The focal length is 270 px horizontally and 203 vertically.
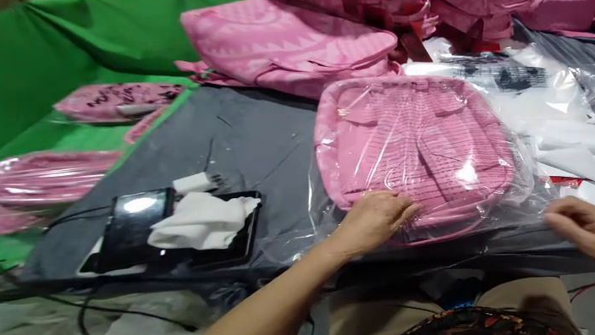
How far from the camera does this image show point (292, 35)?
83.4cm

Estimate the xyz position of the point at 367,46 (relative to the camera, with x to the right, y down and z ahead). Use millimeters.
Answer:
(157, -428, 757)

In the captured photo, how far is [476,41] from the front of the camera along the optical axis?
774mm

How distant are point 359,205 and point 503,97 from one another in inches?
24.58

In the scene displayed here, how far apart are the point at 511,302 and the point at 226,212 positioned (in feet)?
1.758

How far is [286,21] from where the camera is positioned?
868 mm

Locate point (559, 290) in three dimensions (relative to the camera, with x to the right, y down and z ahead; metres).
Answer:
(0.434, 0.321, 0.339)

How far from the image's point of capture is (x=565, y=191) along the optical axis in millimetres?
368

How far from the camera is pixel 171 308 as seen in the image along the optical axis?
792 mm

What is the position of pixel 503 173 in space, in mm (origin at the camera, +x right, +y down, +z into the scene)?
(283, 9, 339)

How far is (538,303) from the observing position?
332mm

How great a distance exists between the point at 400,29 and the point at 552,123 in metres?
0.601

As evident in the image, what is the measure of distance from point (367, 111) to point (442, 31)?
63.6 centimetres

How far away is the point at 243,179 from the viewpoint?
0.676 meters

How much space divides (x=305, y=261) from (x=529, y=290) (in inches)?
16.32

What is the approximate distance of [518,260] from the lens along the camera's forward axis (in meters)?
0.363

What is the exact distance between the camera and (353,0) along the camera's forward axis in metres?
0.749

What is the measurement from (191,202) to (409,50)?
74.8cm
